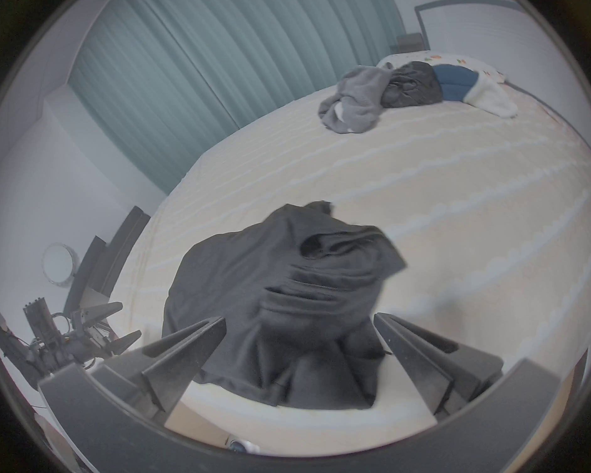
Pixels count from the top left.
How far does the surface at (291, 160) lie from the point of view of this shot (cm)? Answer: 33.4 centimeters
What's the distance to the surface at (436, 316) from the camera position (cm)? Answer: 9.4 centimeters
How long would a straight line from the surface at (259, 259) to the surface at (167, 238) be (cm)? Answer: 45.9 centimeters
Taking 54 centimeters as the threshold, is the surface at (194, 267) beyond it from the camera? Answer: no
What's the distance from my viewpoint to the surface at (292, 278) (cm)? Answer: 15.7 centimeters
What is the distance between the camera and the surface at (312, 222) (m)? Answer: 0.179 meters
